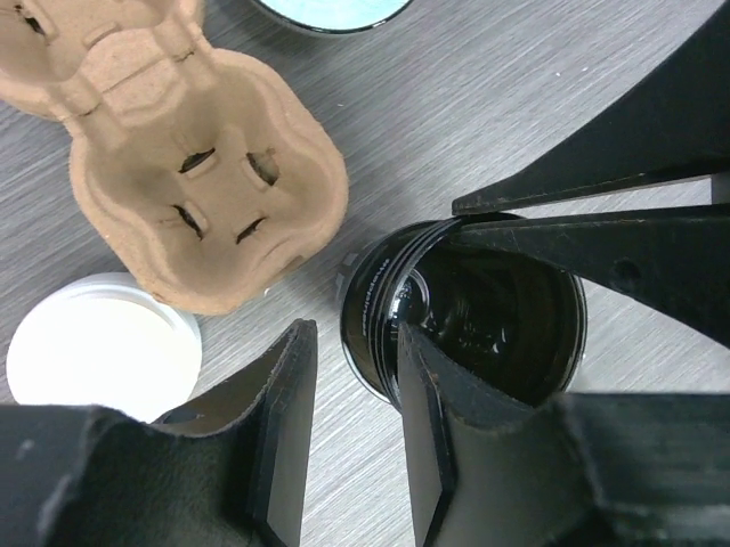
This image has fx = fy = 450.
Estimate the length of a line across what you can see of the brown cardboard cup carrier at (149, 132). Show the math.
True span ≈ 9.3 cm
Endpoints: (74, 192), (247, 56)
Apparent span = √((247 - 74)² + (192 - 56)²) = 220 px
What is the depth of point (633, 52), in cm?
31.5
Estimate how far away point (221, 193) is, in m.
0.235
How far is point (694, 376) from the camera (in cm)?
37.1
